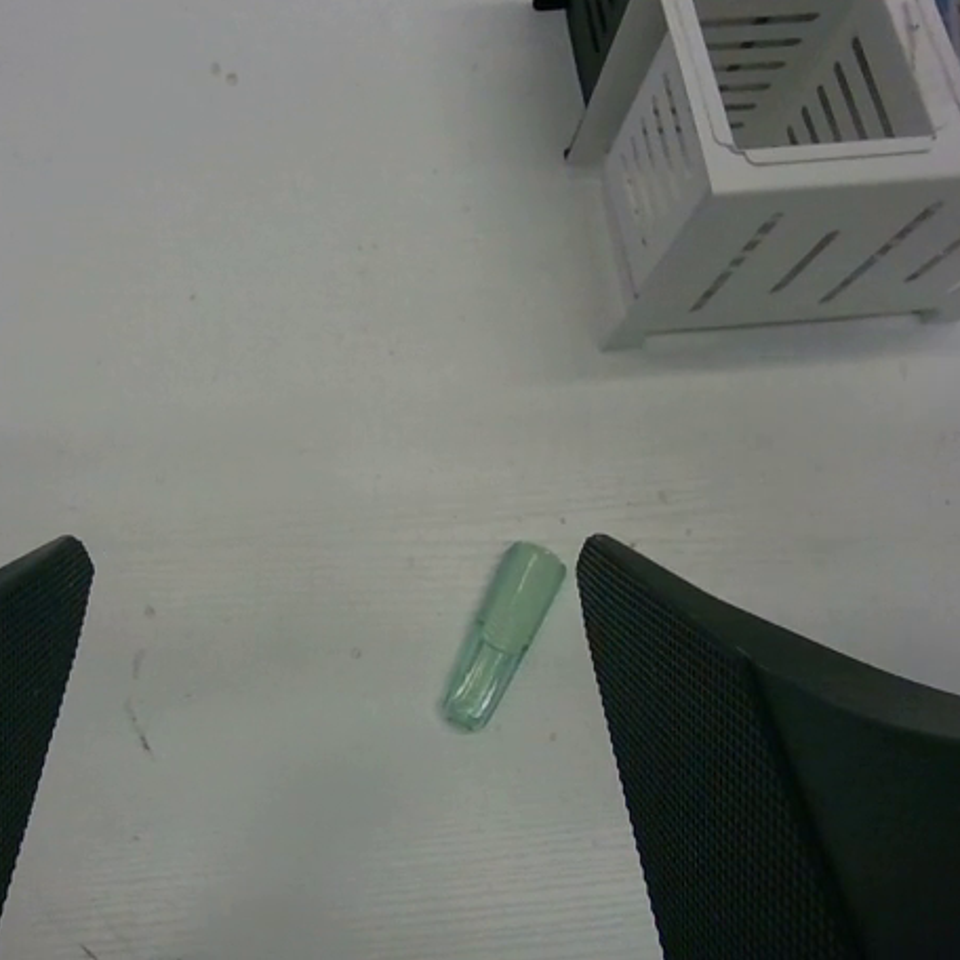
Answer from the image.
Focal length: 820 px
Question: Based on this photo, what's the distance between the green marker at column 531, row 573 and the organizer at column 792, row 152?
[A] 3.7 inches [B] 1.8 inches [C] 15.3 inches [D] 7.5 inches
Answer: [D]

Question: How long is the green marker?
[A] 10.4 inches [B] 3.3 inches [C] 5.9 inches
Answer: [B]

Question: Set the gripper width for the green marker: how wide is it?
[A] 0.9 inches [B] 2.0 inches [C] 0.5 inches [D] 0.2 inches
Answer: [A]

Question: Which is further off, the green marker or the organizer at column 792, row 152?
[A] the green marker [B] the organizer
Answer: [A]

